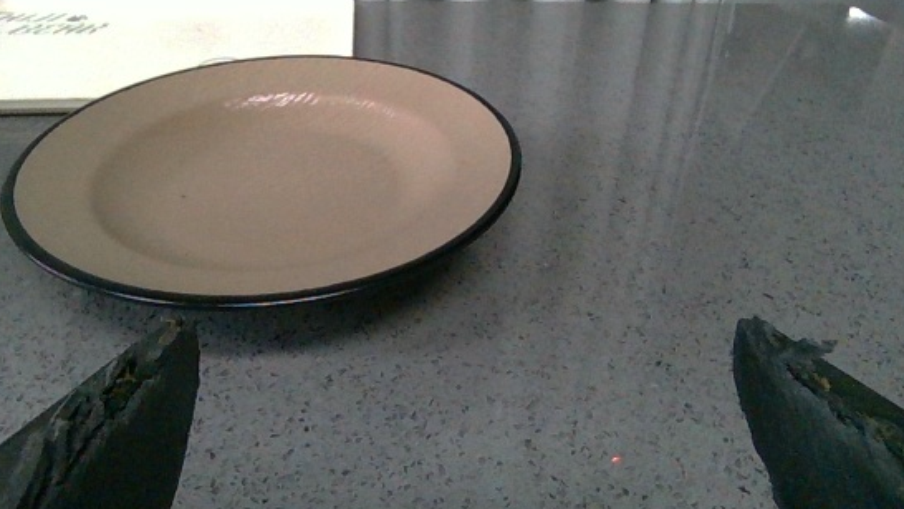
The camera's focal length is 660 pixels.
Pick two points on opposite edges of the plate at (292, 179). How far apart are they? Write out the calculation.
True span ≈ 21.2 cm
Edges: (3, 202), (519, 161)
Apparent span = √((519 − 3)² + (202 − 161)²) = 518 px
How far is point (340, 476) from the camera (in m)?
0.208
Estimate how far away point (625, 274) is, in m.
0.301
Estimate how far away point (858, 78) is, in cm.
52.9
